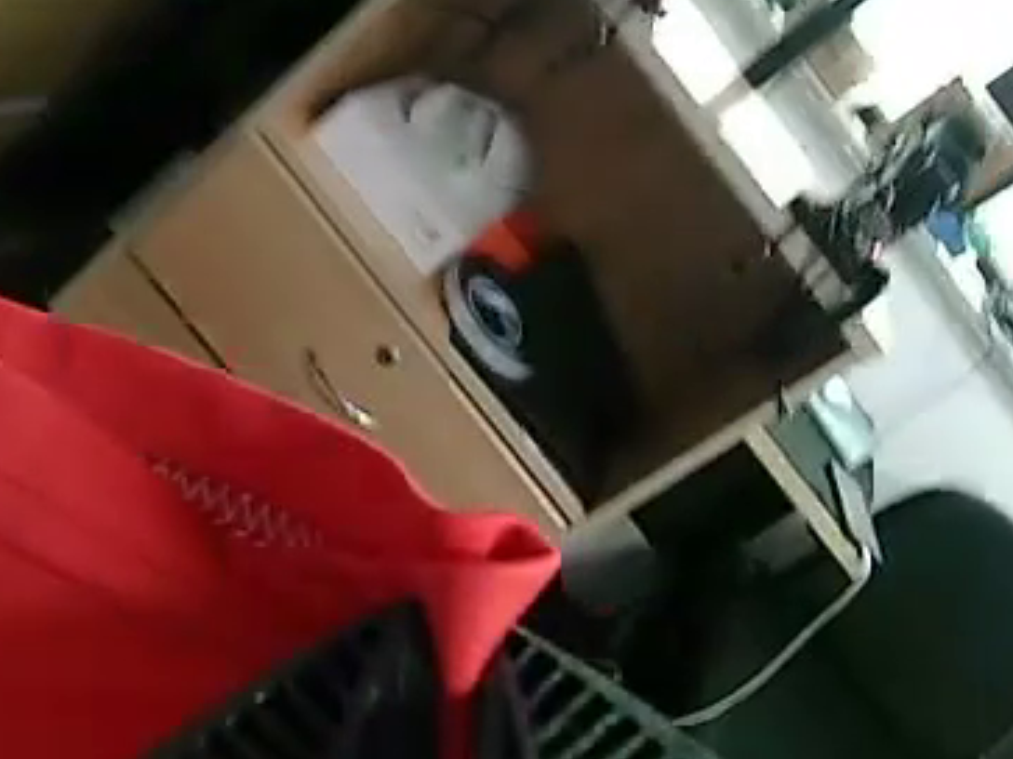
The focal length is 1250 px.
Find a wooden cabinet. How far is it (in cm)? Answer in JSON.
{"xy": [523, 154], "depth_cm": 134.4}
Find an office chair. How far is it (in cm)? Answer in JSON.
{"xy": [941, 629], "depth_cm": 193.5}
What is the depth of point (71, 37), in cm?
157.7
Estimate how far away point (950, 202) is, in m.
1.11
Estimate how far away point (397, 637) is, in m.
0.13
